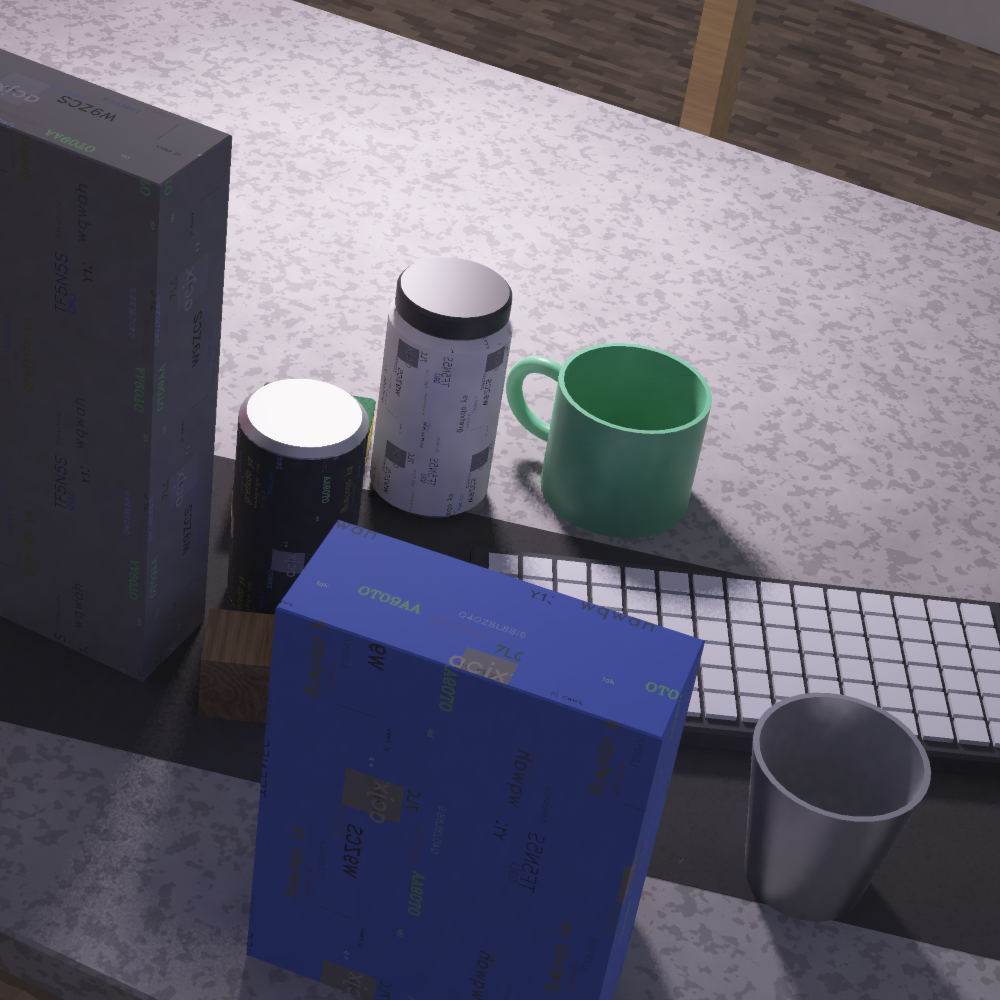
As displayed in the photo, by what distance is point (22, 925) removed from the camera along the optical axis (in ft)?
3.122

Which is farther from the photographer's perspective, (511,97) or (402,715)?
(511,97)

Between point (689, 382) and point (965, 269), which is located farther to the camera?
point (965, 269)

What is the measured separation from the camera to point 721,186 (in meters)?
1.568

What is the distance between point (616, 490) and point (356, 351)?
224 mm

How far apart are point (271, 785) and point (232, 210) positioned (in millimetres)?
656

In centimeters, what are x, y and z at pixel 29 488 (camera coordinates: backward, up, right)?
(-104.4, 0.6, -23.0)

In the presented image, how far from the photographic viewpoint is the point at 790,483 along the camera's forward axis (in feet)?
4.228

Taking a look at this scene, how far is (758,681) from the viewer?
1.117m

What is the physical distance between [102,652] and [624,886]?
13.89 inches

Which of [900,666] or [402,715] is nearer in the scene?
[402,715]

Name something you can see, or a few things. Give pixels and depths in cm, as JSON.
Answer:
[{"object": "mug", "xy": [609, 458], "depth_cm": 119.3}, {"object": "cube", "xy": [236, 665], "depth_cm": 104.7}]

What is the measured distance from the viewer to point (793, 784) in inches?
40.92

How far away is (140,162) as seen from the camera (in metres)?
0.917

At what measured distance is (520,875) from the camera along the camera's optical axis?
0.865 metres

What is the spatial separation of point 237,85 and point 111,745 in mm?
698

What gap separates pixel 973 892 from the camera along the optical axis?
3.418 ft

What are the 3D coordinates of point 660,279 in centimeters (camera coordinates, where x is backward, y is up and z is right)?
(-145.4, 15.1, 11.0)
